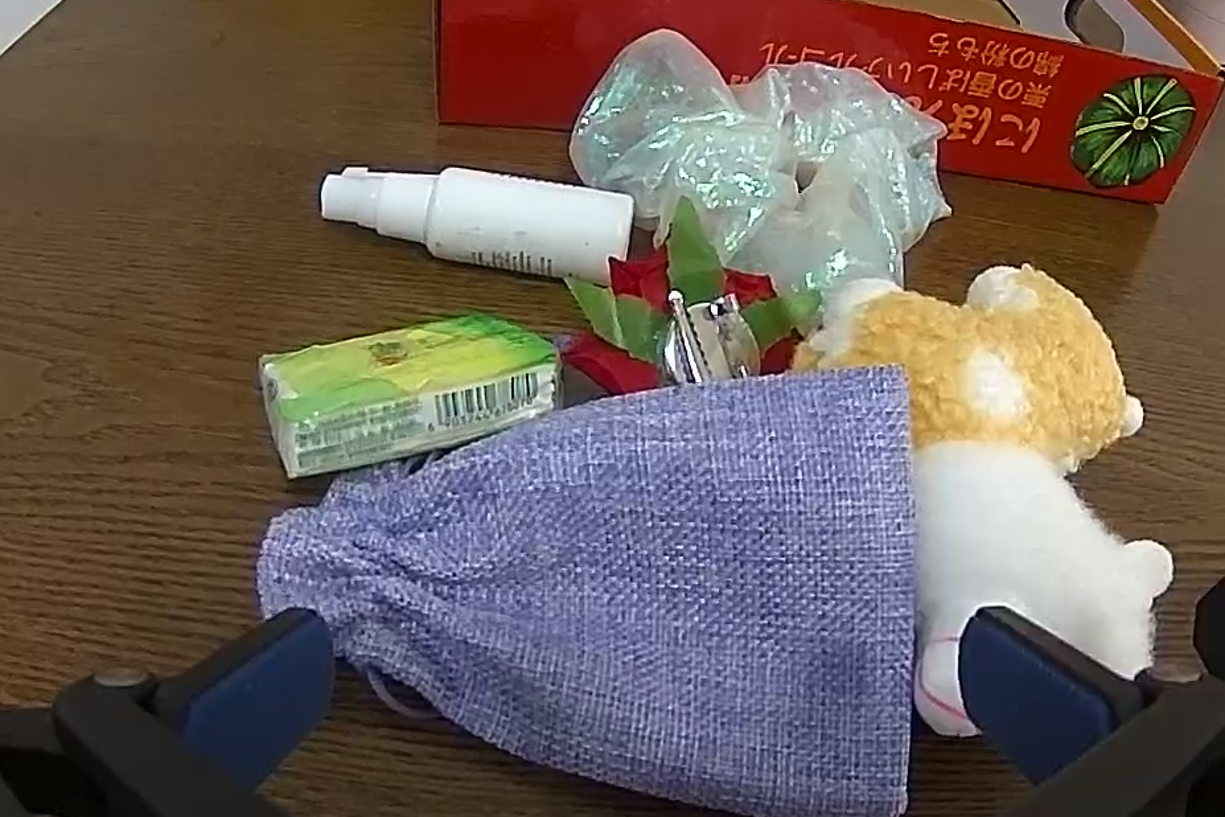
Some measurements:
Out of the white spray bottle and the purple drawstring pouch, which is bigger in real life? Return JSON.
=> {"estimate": "purple drawstring pouch"}
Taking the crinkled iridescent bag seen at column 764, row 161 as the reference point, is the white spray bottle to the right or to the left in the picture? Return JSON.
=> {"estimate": "left"}
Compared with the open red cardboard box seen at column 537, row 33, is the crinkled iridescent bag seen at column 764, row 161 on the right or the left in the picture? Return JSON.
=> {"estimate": "right"}
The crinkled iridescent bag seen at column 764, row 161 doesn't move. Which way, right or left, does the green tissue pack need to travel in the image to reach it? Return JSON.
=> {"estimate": "right"}
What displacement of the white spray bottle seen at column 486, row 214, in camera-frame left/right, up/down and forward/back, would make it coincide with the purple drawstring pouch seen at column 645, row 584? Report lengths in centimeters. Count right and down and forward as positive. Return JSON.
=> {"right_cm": 4.7, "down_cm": 9.1, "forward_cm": -8.3}
